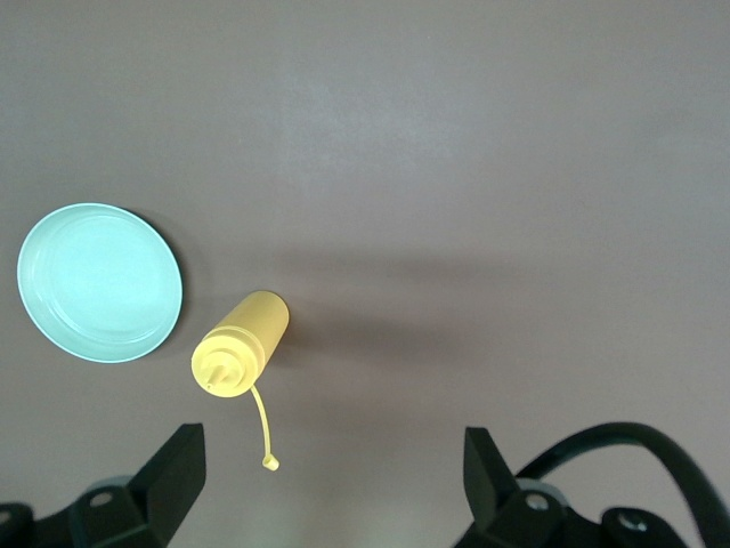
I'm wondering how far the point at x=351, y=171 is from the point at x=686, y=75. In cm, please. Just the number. 39.7
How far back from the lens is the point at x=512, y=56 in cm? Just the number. 49.6
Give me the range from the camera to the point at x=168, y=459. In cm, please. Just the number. 12.5
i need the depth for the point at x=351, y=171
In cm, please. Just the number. 52.4
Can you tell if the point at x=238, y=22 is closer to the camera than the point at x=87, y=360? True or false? true
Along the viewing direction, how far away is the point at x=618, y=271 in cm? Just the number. 54.7
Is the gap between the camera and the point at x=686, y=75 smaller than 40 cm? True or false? false
